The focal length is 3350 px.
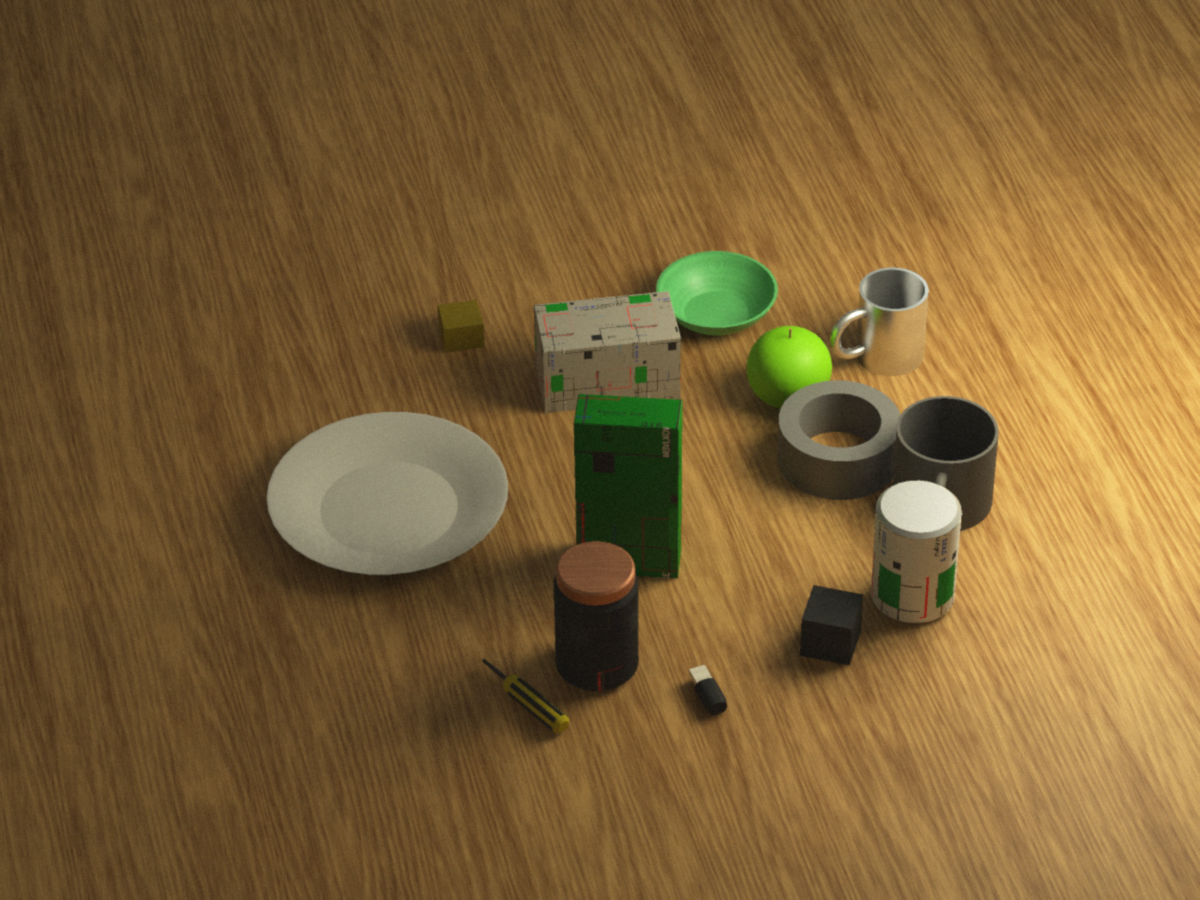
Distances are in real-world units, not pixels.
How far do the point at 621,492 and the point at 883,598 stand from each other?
24.9 centimetres

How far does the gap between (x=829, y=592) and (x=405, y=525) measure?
402 mm

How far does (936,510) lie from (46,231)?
1017 mm

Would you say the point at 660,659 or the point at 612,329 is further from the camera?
the point at 612,329

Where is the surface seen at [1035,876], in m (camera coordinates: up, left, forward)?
(-0.348, -0.355, 2.729)

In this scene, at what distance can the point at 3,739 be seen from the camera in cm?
285.8

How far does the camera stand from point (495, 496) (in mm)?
3049

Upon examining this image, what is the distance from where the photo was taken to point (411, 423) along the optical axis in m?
3.12

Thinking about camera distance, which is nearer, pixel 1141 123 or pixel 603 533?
pixel 603 533

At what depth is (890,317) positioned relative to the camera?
3.15m

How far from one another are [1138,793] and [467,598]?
0.62 m

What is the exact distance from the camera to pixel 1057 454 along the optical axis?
3112mm

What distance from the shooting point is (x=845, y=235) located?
11.028 ft

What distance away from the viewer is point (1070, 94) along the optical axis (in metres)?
3.54

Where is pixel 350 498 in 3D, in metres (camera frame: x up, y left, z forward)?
(-0.045, 0.229, 3.073)

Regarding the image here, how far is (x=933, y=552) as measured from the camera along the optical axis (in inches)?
113.70

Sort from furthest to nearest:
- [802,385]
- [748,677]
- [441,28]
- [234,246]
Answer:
[441,28]
[234,246]
[802,385]
[748,677]

